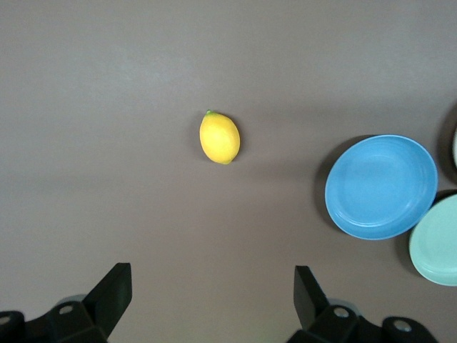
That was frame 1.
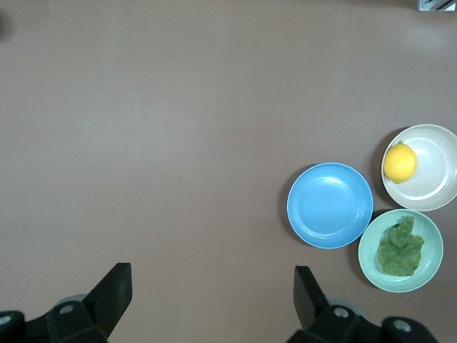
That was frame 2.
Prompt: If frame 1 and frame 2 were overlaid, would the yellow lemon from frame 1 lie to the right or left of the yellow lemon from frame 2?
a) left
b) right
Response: a

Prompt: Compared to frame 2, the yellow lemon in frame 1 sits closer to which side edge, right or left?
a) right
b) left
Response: b

